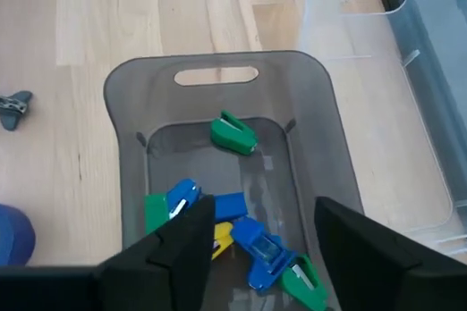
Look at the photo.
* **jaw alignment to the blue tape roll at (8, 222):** 17.1 cm left, then 5.4 cm down.
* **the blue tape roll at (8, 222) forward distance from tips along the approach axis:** 7.5 cm.
